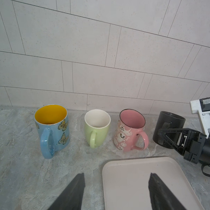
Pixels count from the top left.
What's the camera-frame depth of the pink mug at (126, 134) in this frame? 0.358 m
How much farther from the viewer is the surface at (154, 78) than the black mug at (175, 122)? 0.180 m
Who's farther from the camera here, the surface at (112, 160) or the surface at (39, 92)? The surface at (39, 92)
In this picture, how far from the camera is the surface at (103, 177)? 0.332 m
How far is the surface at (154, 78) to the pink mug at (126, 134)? 0.297 m
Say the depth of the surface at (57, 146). 0.363 m
